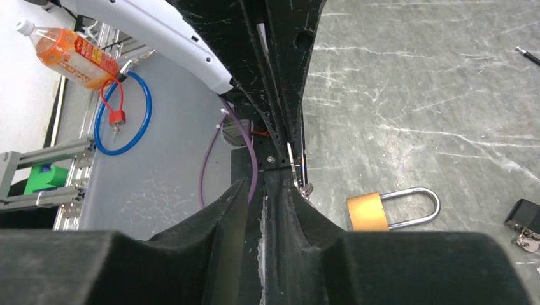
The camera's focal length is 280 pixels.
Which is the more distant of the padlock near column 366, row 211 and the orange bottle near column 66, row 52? Farther: the orange bottle
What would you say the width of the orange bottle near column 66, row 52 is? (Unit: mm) My estimate is 100 millimeters.
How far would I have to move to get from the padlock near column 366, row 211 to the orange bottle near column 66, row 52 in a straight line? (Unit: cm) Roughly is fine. Roughly 69 centimeters in a straight line.
